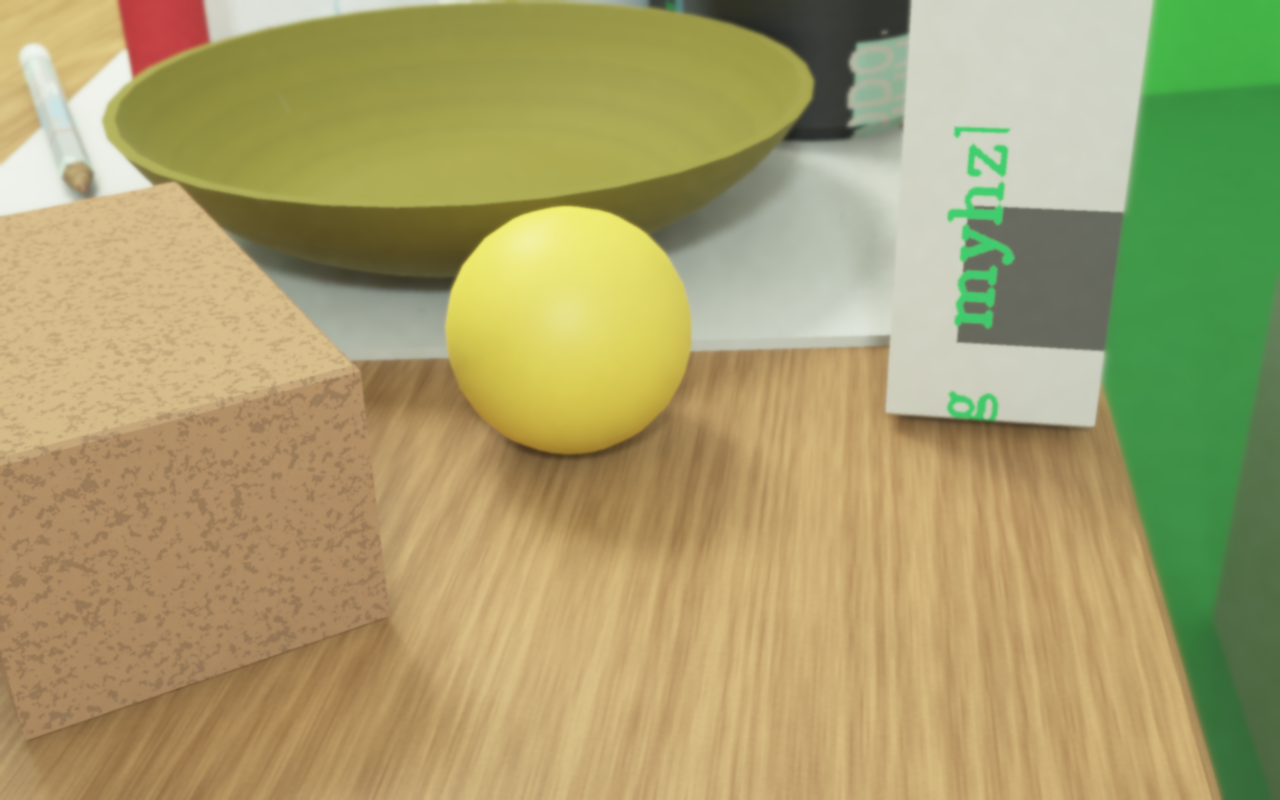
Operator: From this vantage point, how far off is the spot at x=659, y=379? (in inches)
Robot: 10.3 in
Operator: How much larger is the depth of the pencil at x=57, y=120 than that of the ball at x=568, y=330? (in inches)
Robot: 7.0 in
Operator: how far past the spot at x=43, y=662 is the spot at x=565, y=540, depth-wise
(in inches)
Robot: 1.8 in
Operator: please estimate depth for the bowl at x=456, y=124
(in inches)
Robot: 16.7 in
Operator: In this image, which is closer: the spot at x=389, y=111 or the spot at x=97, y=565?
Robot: the spot at x=97, y=565
